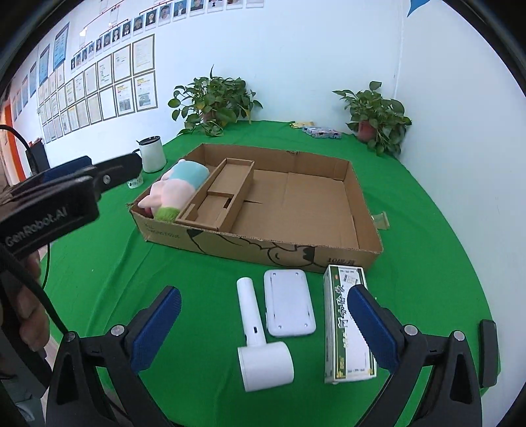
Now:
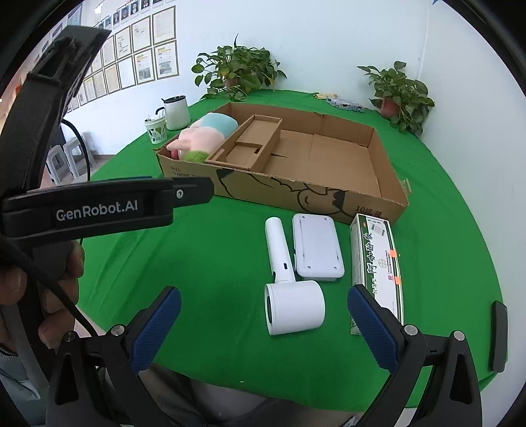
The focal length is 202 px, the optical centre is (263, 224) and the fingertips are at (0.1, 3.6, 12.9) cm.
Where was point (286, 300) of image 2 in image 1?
[256, 363]
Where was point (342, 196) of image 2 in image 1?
[311, 251]
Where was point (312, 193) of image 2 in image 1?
[282, 250]
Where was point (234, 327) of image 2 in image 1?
[213, 383]
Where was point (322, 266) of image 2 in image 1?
[293, 324]
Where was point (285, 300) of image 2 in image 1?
[255, 363]
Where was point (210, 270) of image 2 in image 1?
[187, 331]
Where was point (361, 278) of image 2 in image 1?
[332, 334]
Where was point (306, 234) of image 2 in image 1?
[277, 292]
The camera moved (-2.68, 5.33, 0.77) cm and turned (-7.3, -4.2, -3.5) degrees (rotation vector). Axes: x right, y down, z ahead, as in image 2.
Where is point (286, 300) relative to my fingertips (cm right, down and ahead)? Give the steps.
In image 1: (256, 363)
Lens distortion: too large to triangulate
Depth ≈ 20.0 cm
Right of the camera ≈ 2.4 cm
Down from the camera ≈ 8.0 cm
Offset = (right, down, depth) − fingertips = (2.4, 8.0, 20.0) − (0.1, 3.6, 12.9) = (2.3, 4.4, 7.1) cm
If I closed now, would that point be between the fingertips? no
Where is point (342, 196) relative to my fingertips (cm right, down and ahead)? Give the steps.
In image 1: (311, 251)
Lens distortion: too large to triangulate
Depth ≈ 30.7 cm
Right of the camera ≈ 12.7 cm
Down from the camera ≈ -4.6 cm
Offset = (right, down, depth) − fingertips = (12.7, -4.6, 30.7) − (0.1, 3.6, 12.9) = (12.6, -8.2, 17.8) cm
If I closed now, would that point be between the fingertips? no
